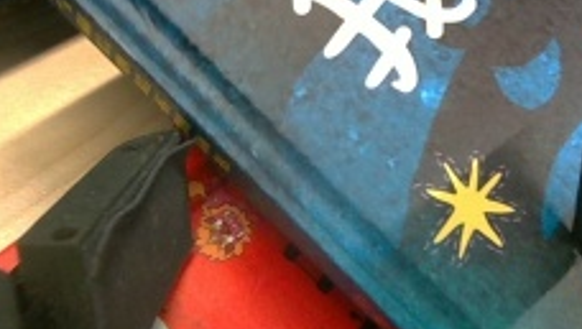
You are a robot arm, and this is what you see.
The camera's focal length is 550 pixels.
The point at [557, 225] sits 9.1cm from the camera.
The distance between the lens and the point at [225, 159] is 8.5cm.
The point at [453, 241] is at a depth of 8.6cm.
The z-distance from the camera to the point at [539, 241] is 8.9cm.
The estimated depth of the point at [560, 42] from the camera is 9.5cm.
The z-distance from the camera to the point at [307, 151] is 8.5cm.
